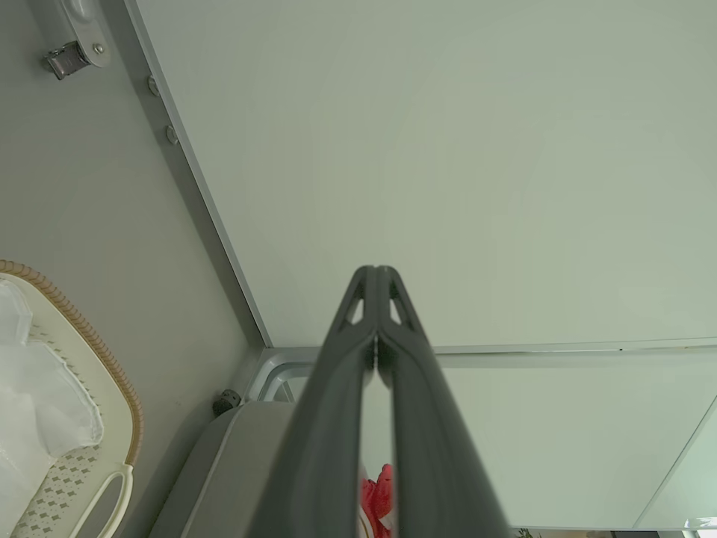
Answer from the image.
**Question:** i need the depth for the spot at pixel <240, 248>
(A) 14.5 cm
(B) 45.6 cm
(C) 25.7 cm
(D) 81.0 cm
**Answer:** D

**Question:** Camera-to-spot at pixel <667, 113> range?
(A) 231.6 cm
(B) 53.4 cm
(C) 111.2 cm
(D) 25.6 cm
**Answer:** B

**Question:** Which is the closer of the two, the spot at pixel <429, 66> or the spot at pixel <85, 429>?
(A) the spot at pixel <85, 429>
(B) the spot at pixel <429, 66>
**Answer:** A

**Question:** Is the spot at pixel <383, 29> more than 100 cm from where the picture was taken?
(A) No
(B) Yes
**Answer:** A

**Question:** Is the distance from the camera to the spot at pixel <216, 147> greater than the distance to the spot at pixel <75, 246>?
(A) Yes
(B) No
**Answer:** A

